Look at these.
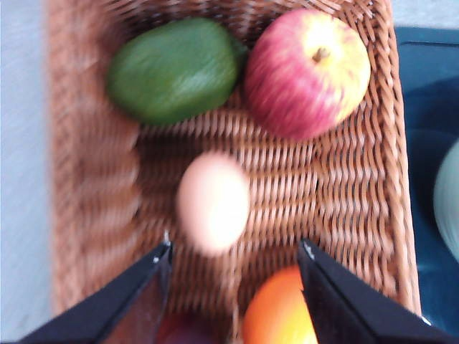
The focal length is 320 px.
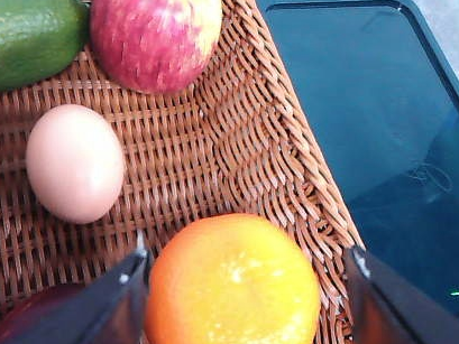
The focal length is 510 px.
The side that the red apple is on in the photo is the left.
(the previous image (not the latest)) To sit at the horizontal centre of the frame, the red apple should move left.
